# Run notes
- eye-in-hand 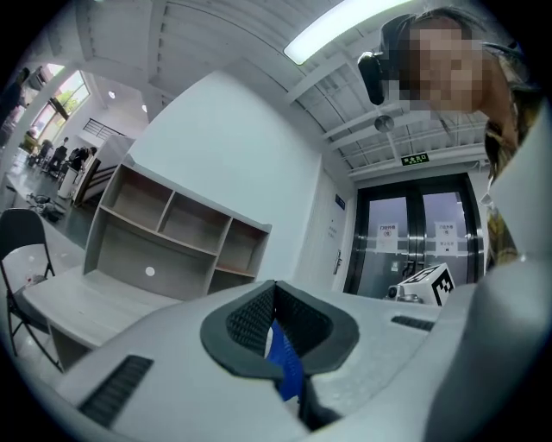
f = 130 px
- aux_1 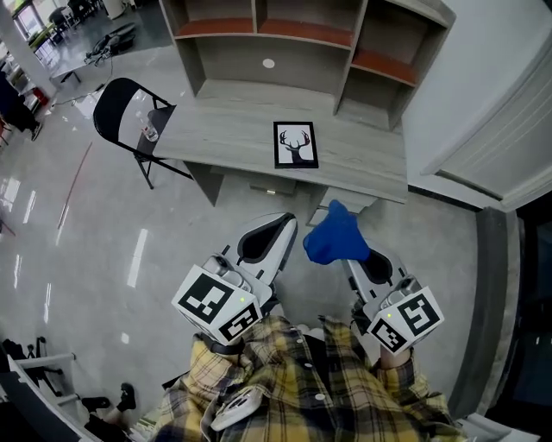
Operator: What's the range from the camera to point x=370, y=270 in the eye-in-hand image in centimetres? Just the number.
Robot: 167
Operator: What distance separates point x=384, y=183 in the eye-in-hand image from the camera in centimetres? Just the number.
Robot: 182
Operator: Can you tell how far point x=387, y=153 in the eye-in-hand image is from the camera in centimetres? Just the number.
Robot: 151
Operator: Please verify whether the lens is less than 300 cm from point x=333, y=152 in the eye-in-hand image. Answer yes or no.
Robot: Yes.
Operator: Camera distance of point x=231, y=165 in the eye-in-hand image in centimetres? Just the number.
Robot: 82
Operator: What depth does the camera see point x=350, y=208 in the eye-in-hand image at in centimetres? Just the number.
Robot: 196
